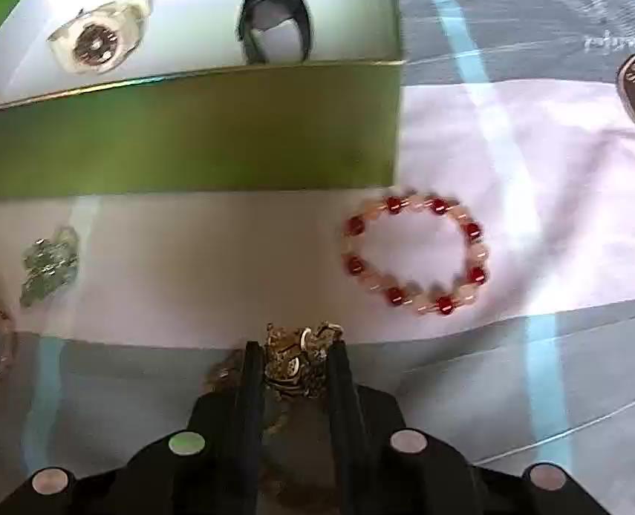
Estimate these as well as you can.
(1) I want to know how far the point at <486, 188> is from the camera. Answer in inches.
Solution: 7.8 in
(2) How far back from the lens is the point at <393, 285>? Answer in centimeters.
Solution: 18.2 cm
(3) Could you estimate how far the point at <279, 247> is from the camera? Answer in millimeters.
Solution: 194 mm
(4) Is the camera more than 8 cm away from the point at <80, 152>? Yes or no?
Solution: Yes
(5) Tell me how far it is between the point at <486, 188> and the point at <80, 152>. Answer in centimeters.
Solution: 18.4 cm
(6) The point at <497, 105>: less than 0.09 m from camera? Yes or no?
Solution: No
